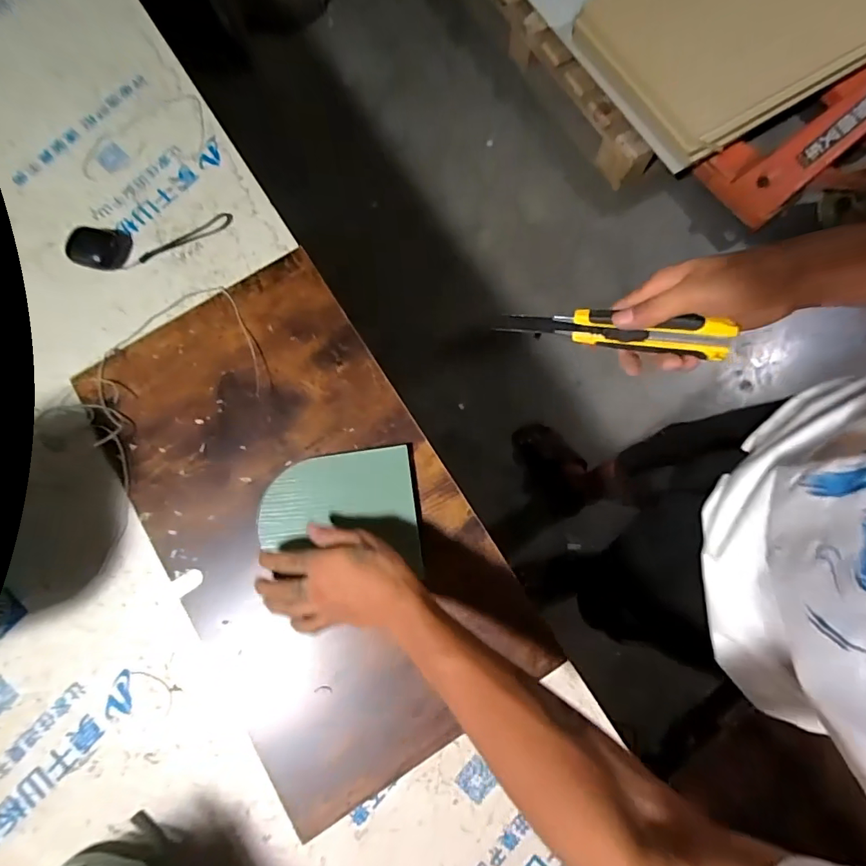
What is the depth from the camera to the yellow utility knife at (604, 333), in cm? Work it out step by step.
Edges: (503, 317), (732, 344)
Actual size across the view ≈ 19.5 cm
Size in the image = sqrt((732 - 503)^2 + (344 - 317)^2) = 231 px
Focal length ≈ 490 px
Distance = focal length * actual size / size in the image = 490 * 19.5 / 231 = 41.4 cm
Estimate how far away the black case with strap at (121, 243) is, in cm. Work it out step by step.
Edges: (65, 242), (228, 226)
Actual size across the view ≈ 20.4 cm
Size in the image = sqrt((228 - 65)^2 + (242 - 226)^2) = 164 px
Distance = focal length * actual size / size in the image = 490 * 20.4 / 164 = 61.0 cm
